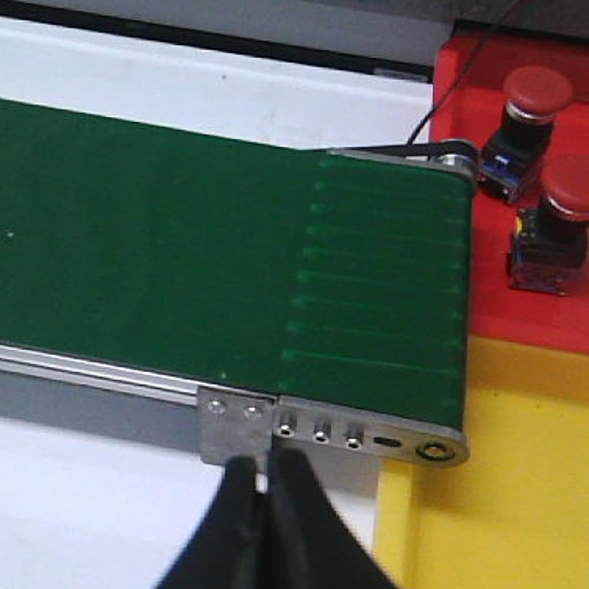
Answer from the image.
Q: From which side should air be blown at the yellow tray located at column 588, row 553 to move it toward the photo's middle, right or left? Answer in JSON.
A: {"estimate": "right"}
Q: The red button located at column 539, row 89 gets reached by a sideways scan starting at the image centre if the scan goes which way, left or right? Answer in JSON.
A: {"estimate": "right"}
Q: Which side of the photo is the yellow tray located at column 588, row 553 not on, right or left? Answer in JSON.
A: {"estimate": "left"}
